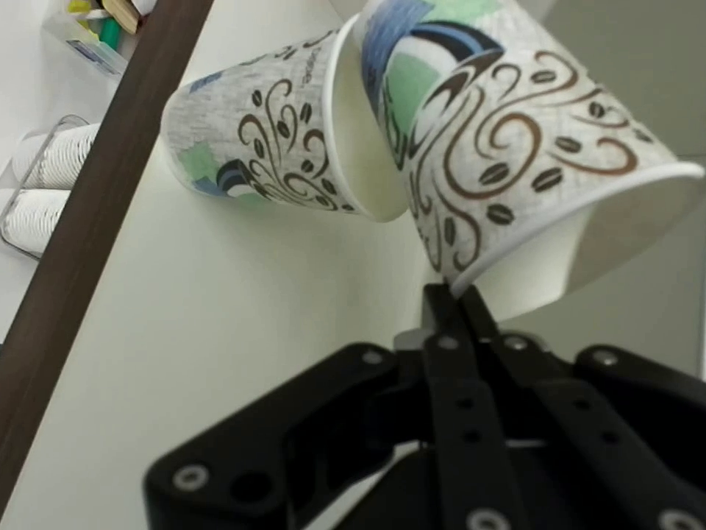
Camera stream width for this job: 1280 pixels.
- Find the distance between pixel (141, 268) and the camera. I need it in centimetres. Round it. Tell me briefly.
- Pixel (141, 268) is at a depth of 26 centimeters.
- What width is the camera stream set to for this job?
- The camera stream width is set to 1280 pixels.
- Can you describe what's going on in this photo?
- A black gripper holds a patterned paper cup by its rim above a white surface, with a second matching cup lying on its side nearby and some white ribbed items in a wire holder off to the left.
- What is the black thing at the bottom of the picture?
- It is a black mechanical gripper with metal screws.
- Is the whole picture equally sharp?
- No, the gripper in the foreground looks a bit soft, while the printed pattern on the cups is clearer.
